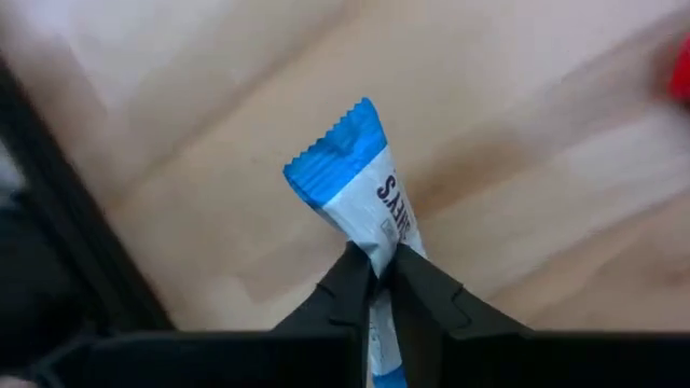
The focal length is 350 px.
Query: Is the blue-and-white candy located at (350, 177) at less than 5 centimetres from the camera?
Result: Nope.
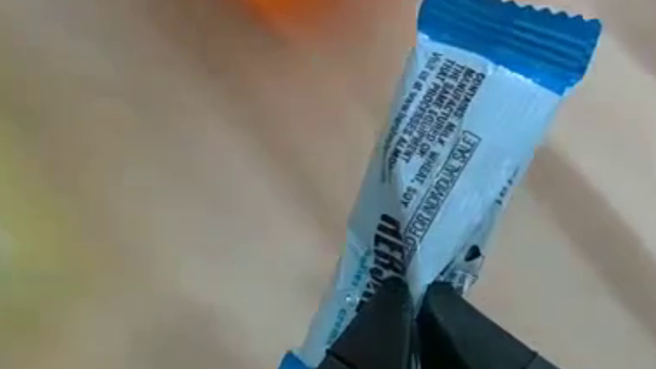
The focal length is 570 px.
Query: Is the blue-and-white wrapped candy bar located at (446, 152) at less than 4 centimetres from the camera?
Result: Nope.
